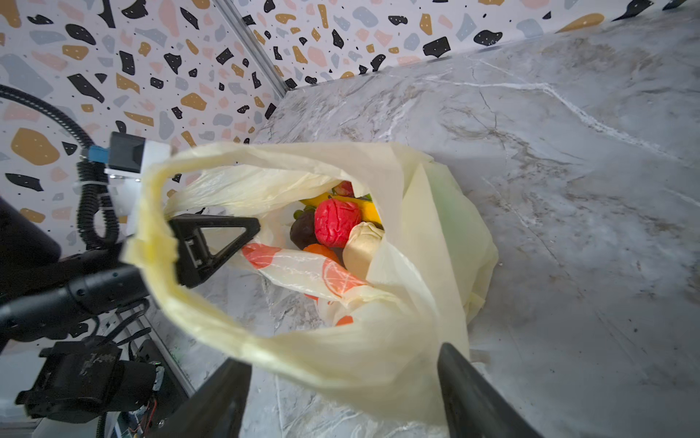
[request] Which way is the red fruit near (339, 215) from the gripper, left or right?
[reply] I'm going with left.
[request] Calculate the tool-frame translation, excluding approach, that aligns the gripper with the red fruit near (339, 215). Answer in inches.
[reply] Go 0.4 inches to the left and 2.3 inches down.
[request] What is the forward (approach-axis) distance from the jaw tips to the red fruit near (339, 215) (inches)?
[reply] Still 9.4 inches.
